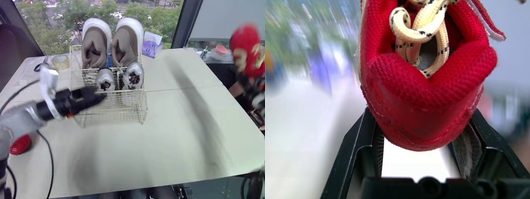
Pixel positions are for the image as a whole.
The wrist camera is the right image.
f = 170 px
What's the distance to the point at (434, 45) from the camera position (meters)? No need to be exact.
0.07
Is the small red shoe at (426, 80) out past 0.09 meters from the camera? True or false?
False.
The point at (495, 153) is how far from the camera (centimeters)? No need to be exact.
6
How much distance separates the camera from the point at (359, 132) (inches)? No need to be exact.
3
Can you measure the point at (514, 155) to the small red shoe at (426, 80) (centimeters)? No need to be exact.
4
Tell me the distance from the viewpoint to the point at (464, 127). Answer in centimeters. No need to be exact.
7
